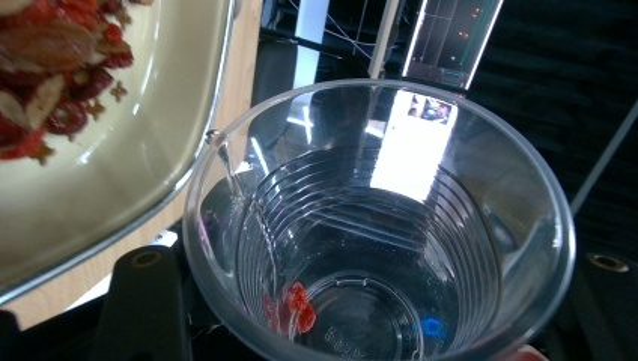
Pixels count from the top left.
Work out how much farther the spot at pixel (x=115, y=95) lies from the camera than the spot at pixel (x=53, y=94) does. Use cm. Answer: The difference in camera distance, the spot at pixel (x=115, y=95) minus the spot at pixel (x=53, y=94), is 3.0 cm.
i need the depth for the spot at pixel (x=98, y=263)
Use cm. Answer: Along the camera's viewing axis, the spot at pixel (x=98, y=263) is 28.8 cm out.
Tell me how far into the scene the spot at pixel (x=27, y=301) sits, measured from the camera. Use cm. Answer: The range from the camera to the spot at pixel (x=27, y=301) is 23.1 cm.
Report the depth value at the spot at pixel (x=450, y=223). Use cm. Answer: The z-distance from the camera to the spot at pixel (x=450, y=223) is 13.5 cm.
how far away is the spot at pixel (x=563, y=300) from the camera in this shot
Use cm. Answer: Seen from the camera, the spot at pixel (x=563, y=300) lies at a depth of 6.3 cm.
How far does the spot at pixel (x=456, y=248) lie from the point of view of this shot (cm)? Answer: The spot at pixel (x=456, y=248) sits 13.0 cm from the camera.
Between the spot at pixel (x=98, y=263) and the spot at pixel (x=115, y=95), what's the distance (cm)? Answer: From the spot at pixel (x=98, y=263) to the spot at pixel (x=115, y=95) it is 23.4 cm.
